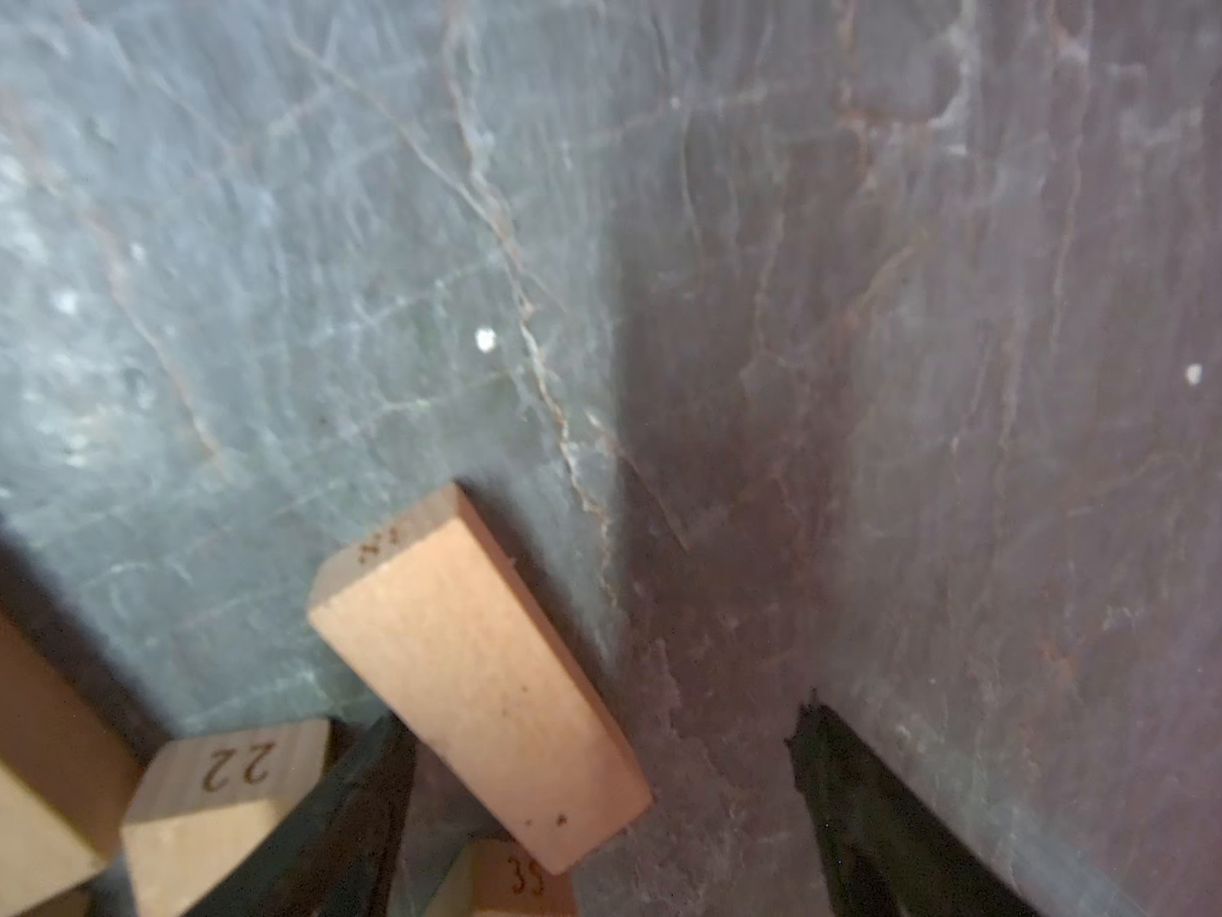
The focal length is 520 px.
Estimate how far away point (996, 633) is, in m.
0.158
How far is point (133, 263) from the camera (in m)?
0.065
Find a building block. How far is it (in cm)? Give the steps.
Position in the image: (499, 883)
Endpoints: (445, 878), (570, 878)
Span in the image = 570 - 445 = 125 px
Physical span ≈ 2.7 cm
Depth = focal length × physical span / span in the image = 520 × 2.7 / 125 = 11.2 cm
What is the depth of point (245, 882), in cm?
6.1
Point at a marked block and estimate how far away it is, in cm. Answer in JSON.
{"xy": [422, 606], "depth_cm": 7.7}
